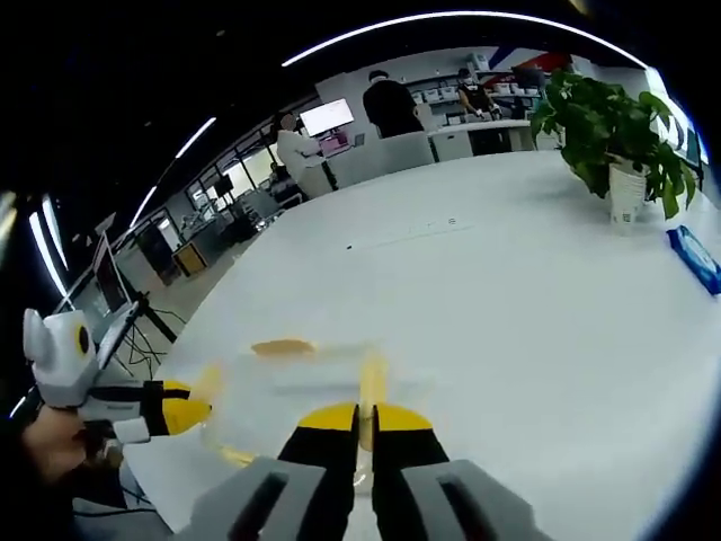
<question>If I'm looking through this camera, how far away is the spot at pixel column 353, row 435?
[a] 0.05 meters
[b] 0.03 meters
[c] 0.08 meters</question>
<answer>c</answer>
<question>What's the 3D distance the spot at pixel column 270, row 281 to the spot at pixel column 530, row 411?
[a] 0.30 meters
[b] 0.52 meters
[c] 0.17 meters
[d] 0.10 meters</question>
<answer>b</answer>
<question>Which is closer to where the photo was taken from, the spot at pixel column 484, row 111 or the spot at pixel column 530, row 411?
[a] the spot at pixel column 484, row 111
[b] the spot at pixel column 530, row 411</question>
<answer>b</answer>
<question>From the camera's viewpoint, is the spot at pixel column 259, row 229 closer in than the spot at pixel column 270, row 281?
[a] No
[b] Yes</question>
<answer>a</answer>
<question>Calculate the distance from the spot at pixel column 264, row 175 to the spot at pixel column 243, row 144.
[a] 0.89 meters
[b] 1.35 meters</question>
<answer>a</answer>
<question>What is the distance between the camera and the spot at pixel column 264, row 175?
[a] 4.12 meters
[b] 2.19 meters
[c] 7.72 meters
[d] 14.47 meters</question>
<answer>a</answer>
